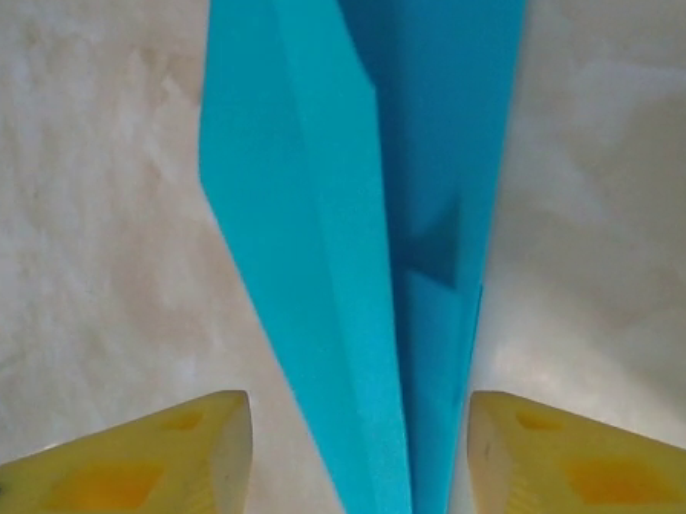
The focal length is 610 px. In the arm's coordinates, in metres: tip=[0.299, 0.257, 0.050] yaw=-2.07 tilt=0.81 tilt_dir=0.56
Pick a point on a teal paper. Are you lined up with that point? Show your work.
Teal paper: pixel (290, 141)
Spot straight below the gripper: (488, 357)
Error right in the image ≈ -0.055 m
Error up in the image ≈ 0.043 m
Image right, in the arm's axes = (cos(yaw), sin(yaw)) = (cos(-2.07), sin(-2.07)) = (-0.479, -0.878)
Image up, in the arm's axes = (-sin(yaw), cos(yaw)) = (0.878, -0.479)
Move = error right · image right + error up · image up = -0.055 · (-0.479, -0.878) + 0.043 · (0.878, -0.479) = (0.064, 0.028) m
Target = tip + move = (0.299, 0.257) + (0.064, 0.028) = (0.363, 0.285) m
Distance to move = √(0.064² + 0.028²) = 0.070 m
Lined up (within 0.02 m)? 0.070 ≥ 0.02, so no
